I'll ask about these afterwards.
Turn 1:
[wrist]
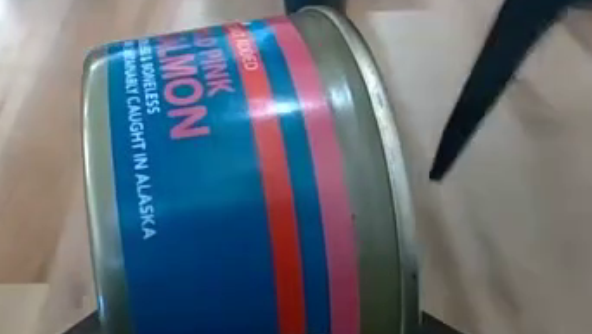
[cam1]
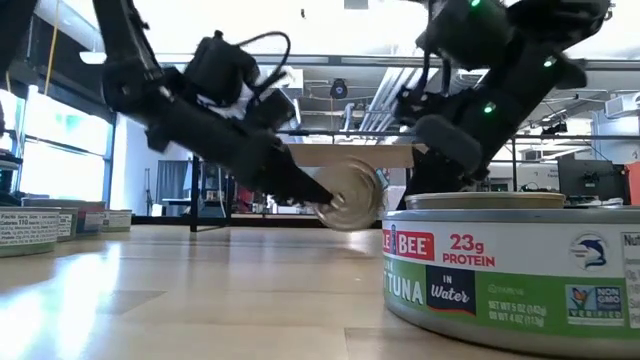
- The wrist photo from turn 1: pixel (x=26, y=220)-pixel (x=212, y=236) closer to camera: pixel (x=212, y=236)
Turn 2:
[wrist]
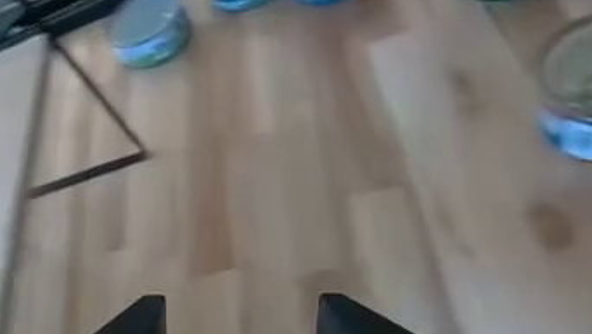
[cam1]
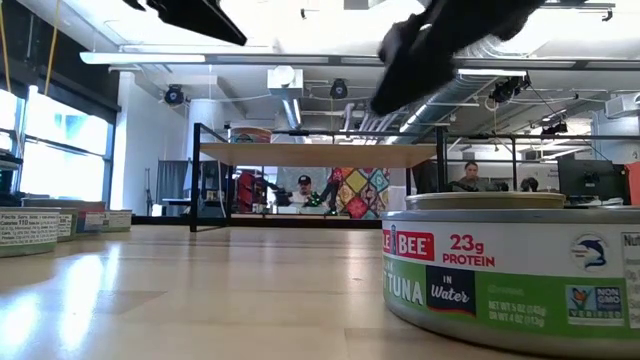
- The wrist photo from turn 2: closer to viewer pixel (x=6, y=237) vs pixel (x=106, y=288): pixel (x=6, y=237)
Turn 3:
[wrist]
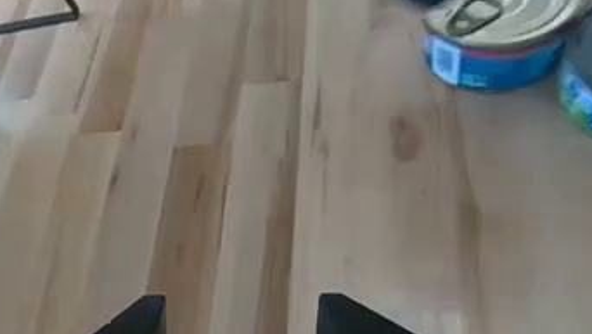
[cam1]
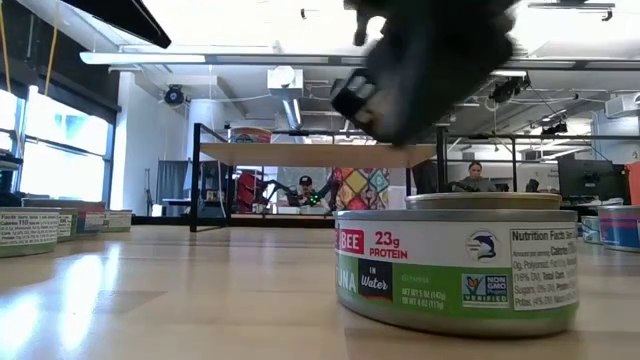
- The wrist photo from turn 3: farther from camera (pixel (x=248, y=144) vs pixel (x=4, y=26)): pixel (x=4, y=26)
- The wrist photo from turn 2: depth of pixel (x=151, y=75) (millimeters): 556
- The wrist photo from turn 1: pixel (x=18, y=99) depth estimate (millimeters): 245
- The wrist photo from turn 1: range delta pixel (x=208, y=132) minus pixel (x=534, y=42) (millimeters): -86
